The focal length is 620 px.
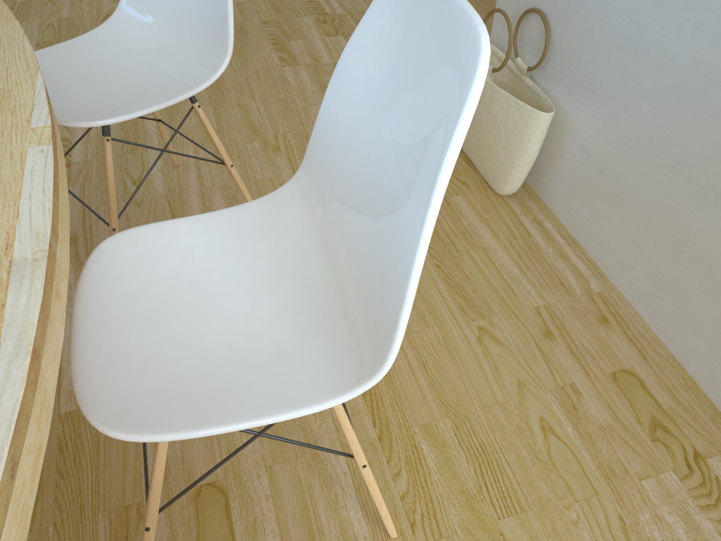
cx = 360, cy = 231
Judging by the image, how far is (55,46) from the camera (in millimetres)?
1465

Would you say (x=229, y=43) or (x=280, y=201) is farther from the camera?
(x=229, y=43)

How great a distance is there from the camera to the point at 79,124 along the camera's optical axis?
121 cm

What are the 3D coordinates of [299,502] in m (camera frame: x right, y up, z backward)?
(-0.11, -0.50, -1.15)

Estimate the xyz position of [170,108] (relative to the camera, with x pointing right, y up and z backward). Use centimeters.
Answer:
(-66, 43, -217)

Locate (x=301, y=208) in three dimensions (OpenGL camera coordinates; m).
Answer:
(-0.10, 0.04, -1.02)

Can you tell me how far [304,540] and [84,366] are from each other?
1.78 feet

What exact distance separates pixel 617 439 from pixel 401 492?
0.46 meters

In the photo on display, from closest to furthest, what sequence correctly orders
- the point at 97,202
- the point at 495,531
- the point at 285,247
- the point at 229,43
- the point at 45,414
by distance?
the point at 45,414 → the point at 285,247 → the point at 495,531 → the point at 229,43 → the point at 97,202

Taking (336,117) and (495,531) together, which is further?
(495,531)

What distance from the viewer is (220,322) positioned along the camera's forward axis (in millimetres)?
892

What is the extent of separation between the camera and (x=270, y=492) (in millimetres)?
1164

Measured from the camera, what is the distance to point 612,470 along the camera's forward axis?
4.00 feet

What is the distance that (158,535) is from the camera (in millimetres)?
1100

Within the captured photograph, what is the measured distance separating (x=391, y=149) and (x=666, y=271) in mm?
906

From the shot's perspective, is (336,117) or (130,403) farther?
(336,117)

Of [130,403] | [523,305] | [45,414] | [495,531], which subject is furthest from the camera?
[523,305]

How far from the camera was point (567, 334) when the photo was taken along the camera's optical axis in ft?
4.82

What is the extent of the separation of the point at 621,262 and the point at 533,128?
0.41 meters

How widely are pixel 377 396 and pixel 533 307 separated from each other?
0.47 metres

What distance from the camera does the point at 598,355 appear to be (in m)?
1.43

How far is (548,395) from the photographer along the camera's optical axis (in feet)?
4.40

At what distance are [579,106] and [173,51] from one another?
102 cm
